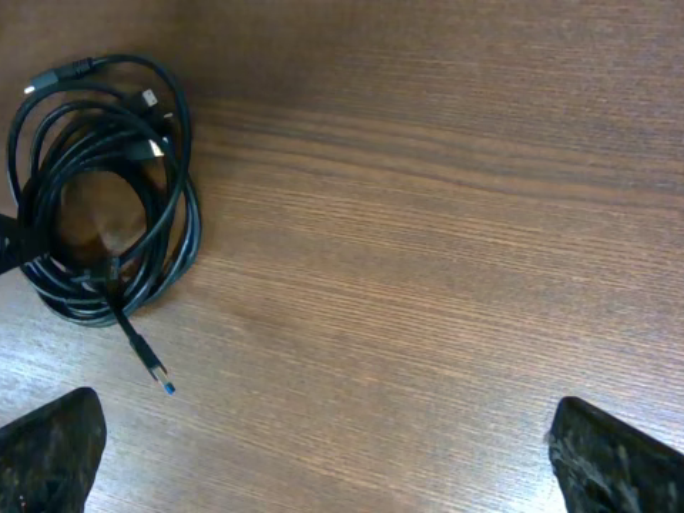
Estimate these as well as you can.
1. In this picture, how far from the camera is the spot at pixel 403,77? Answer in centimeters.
Roughly 27.0 centimeters.
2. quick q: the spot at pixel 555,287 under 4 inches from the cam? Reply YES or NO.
NO
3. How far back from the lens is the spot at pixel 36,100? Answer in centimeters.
It's about 31.1 centimeters away.
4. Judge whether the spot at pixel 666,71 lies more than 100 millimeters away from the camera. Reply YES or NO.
YES
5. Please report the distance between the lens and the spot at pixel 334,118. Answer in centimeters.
Close to 27.8 centimeters.
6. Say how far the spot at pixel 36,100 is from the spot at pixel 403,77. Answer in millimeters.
The distance is about 251 millimeters.
